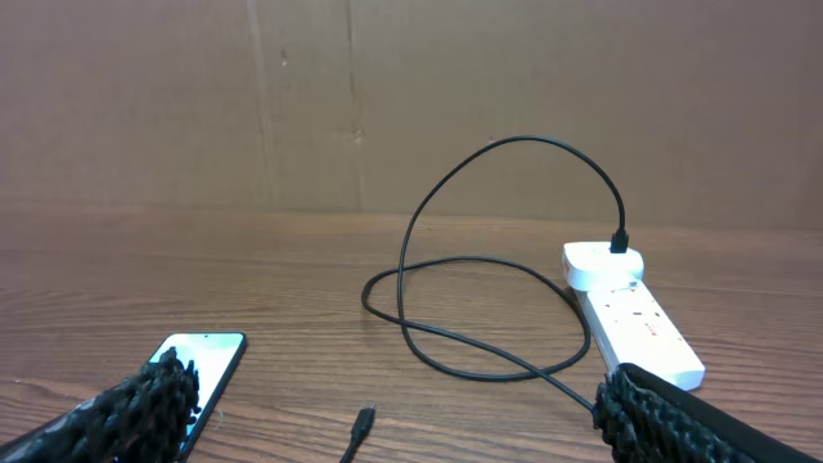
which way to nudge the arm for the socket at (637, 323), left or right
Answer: right
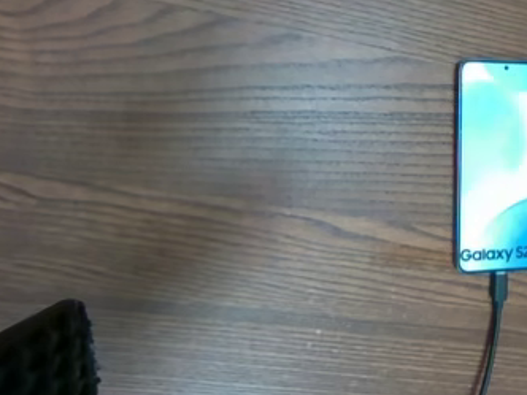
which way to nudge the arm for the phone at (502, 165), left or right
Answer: right
